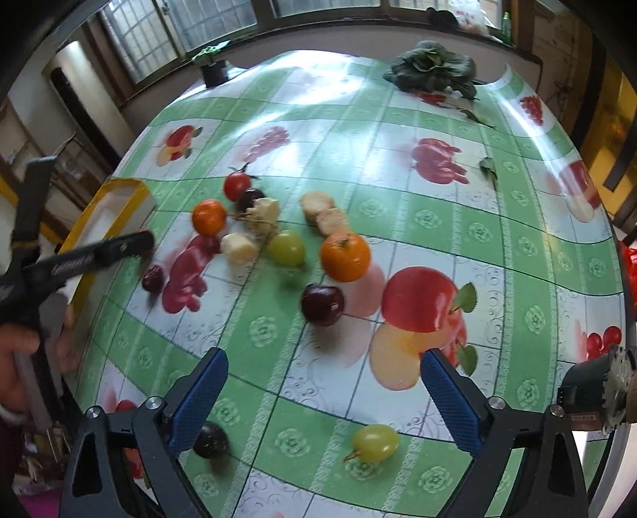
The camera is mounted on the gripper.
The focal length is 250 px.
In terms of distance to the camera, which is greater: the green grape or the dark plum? the dark plum
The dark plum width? about 2.9 centimetres
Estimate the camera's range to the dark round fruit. about 13.0 centimetres
